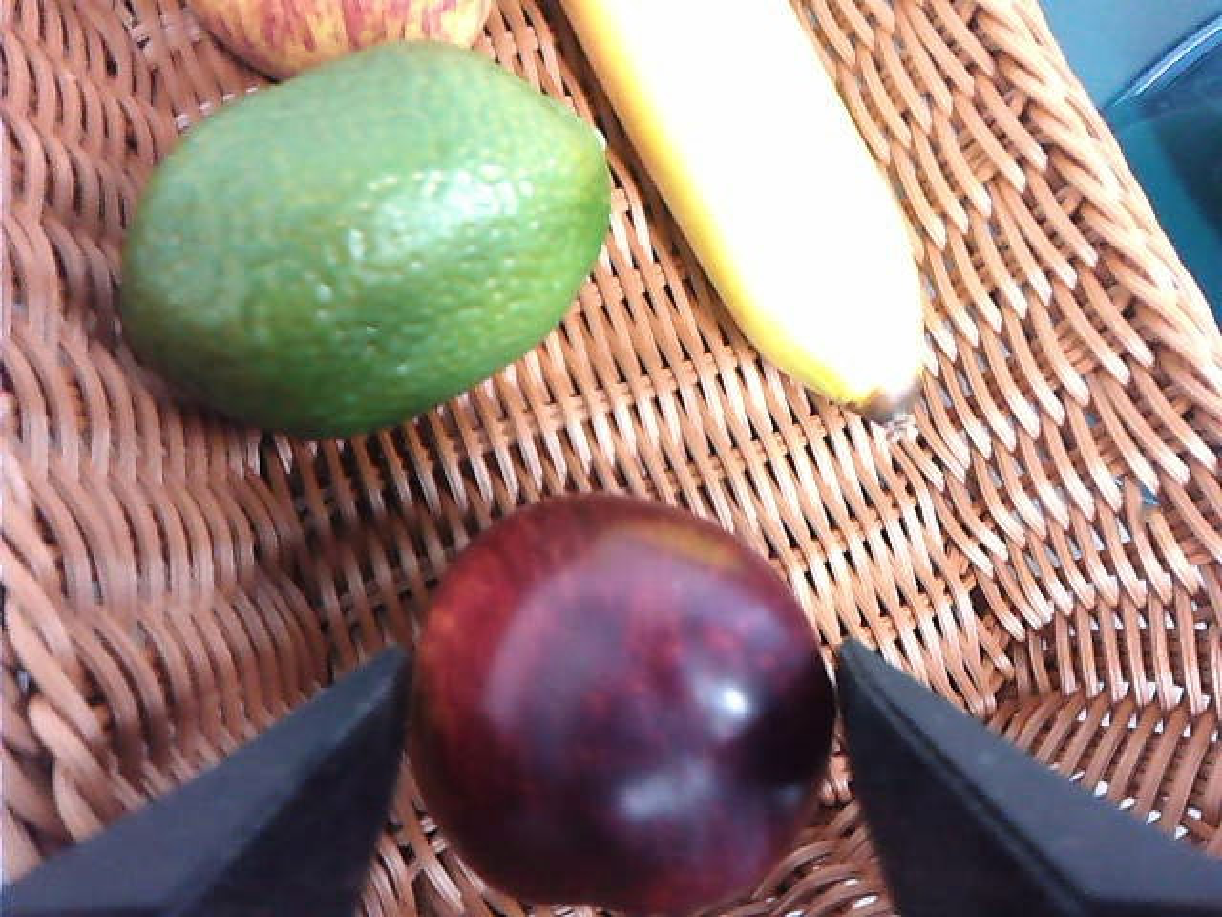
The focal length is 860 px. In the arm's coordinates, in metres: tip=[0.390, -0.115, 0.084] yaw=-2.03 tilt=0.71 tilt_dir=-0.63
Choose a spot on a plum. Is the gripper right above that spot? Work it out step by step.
Plum: pixel (621, 698)
Spot straight below the gripper: (632, 668)
Offset right in the picture: about -0.003 m
Offset up in the picture: about -0.005 m
Picture right, in the arm's axes = (cos(yaw), sin(yaw)) = (cos(-2.03), sin(-2.03)) = (-0.443, -0.896)
Picture up, in the arm's axes = (-sin(yaw), cos(yaw)) = (0.896, -0.443)
Move = offset right * picture right + offset up * picture up = -0.003 * (-0.443, -0.896) + (-0.005) * (0.896, -0.443) = (-0.003, 0.005) m
New position = tip + move = (0.390, -0.115) + (-0.003, 0.005) = (0.387, -0.110) m
Length of the move = sqrt((-0.003)^2 + 0.005^2) = 0.006 m
Lined up (within 0.02 m)? 0.006 < 0.02, so yes
